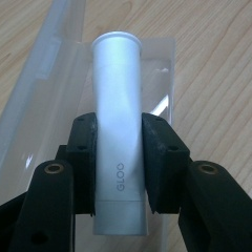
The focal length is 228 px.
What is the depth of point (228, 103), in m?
0.145
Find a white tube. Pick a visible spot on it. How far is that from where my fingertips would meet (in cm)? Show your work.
Where the fingertips would meet: pixel (117, 139), depth ≈ 11.2 cm
White tube: pixel (117, 130), depth ≈ 8.8 cm
Ahead = object depth − fingertip depth = 8.8 − 11.2 = -2.4 cm
Right of the fingertips ≈ -0.2 cm
Down from the fingertips ≈ -0.5 cm
Total distance = √(ahead² + right² + down²) = √((-2.4)² + (-0.2)² + (-0.5)²) = 2.5 cm
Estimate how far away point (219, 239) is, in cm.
5.1
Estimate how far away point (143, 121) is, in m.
0.096
